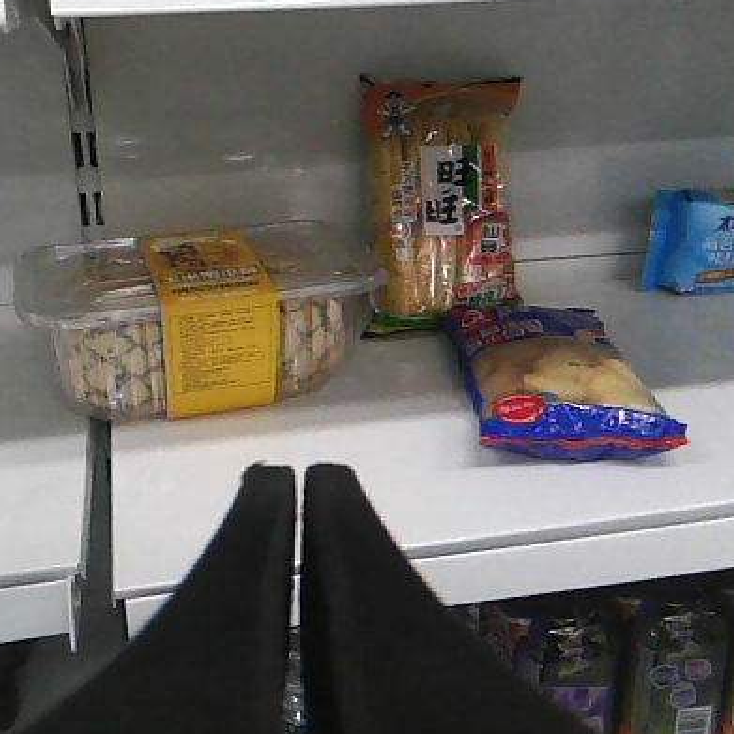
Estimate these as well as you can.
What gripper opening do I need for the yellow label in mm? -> 73
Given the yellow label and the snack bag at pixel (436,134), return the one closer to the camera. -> yellow label
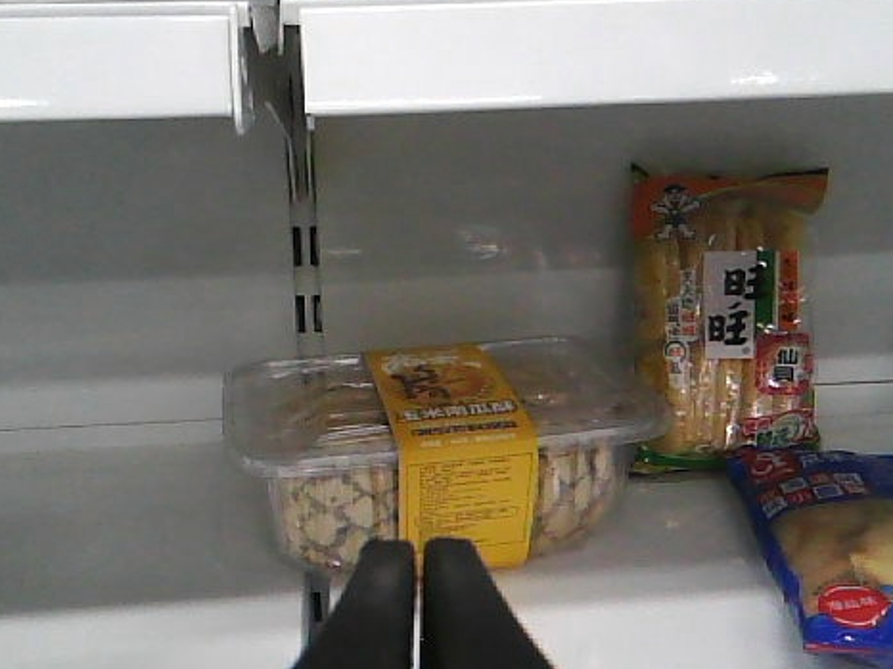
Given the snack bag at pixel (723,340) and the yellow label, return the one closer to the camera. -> yellow label
